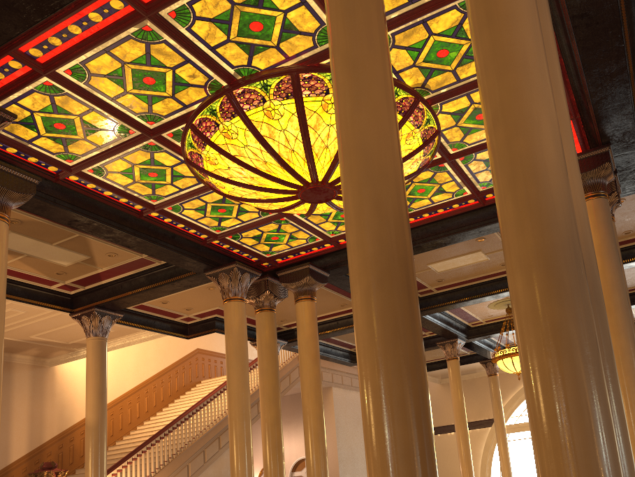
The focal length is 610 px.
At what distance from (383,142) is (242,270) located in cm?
689

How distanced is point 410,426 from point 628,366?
15.9 feet

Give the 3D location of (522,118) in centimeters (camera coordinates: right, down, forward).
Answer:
(95, -55, 288)

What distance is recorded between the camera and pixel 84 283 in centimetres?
1111

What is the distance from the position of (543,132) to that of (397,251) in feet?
2.88

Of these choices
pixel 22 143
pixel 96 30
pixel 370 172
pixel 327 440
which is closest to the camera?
pixel 370 172

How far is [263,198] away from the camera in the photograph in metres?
7.55

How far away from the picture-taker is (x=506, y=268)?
9.15 feet

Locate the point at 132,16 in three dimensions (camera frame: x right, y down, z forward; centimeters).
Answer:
(-151, -176, 552)

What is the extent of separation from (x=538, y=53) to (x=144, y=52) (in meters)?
3.96

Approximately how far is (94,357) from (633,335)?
8968 millimetres

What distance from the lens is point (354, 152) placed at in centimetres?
334

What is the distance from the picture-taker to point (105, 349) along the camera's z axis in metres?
11.4

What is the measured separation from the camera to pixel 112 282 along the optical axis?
11066 mm

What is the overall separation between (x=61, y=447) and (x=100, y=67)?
1265 centimetres

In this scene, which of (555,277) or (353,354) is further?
(353,354)

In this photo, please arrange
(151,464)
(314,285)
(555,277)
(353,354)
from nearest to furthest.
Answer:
(555,277) < (314,285) < (151,464) < (353,354)

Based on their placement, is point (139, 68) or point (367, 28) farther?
point (139, 68)

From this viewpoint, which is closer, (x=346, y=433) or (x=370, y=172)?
(x=370, y=172)

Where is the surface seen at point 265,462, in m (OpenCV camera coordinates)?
(-0.82, 3.61, 9.56)

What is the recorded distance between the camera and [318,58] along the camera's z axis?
19.9ft

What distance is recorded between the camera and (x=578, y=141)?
25.4 feet

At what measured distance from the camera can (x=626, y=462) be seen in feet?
9.55
